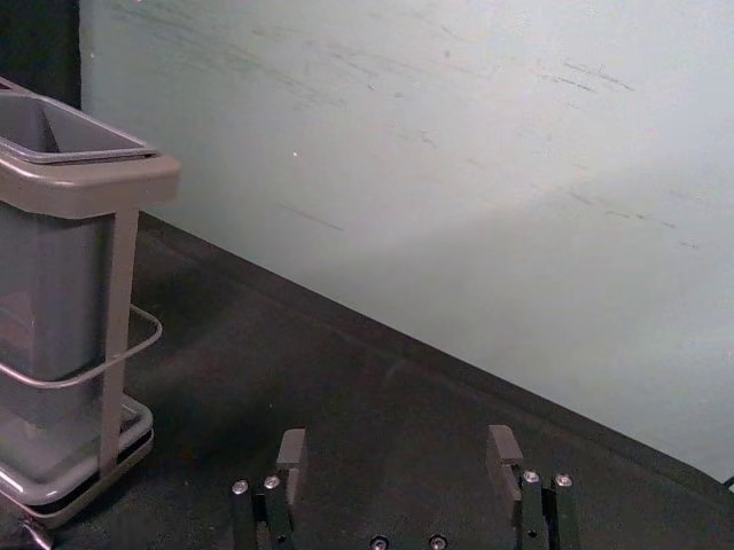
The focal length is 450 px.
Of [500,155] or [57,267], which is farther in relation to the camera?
[500,155]

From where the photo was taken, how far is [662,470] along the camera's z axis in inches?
14.50

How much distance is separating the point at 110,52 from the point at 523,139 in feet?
2.279

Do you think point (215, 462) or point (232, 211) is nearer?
point (215, 462)

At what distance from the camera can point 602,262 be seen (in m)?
0.637

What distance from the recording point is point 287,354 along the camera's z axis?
1.156 feet

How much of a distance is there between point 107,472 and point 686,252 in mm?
685

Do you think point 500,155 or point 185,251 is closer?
point 185,251

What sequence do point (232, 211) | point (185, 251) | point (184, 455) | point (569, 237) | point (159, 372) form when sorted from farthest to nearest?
point (232, 211) > point (569, 237) > point (185, 251) > point (159, 372) > point (184, 455)

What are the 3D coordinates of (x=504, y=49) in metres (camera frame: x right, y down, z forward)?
(0.178, -0.294, 0.581)

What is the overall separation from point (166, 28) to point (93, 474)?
28.75 inches

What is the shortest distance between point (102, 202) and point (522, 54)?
0.582m

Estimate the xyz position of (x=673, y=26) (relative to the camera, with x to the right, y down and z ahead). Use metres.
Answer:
(0.356, -0.289, 0.519)

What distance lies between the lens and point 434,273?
2.362ft

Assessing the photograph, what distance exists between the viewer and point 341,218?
736 millimetres

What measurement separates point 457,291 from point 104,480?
22.66 inches

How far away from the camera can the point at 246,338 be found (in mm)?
355

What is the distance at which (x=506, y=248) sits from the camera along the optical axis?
670mm

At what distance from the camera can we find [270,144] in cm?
73.1

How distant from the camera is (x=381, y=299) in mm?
766

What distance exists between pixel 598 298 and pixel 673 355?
0.451 feet

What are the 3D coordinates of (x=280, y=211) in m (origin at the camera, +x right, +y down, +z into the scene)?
(-0.146, -0.110, 0.767)

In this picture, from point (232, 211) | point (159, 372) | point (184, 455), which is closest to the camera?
point (184, 455)
